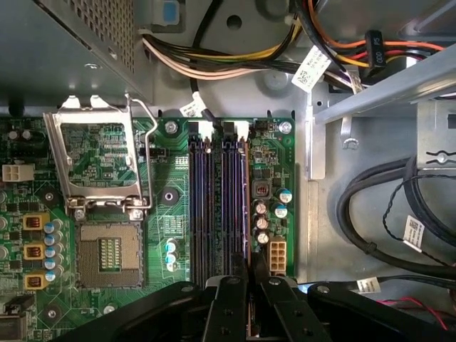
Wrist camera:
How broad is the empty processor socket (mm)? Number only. 41
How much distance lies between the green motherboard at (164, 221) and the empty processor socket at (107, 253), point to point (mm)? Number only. 41
